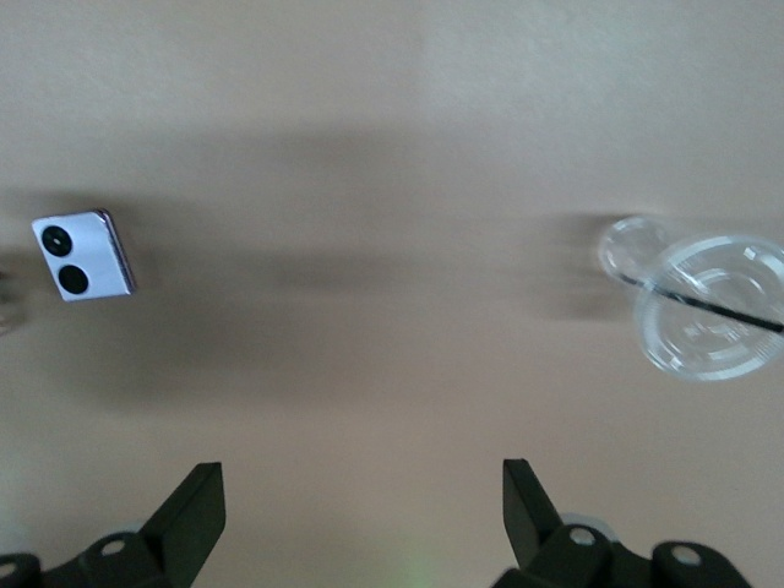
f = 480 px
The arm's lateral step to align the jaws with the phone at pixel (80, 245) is 288mm to the left.
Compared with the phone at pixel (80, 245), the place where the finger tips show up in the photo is lower.
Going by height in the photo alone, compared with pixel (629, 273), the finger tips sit lower.
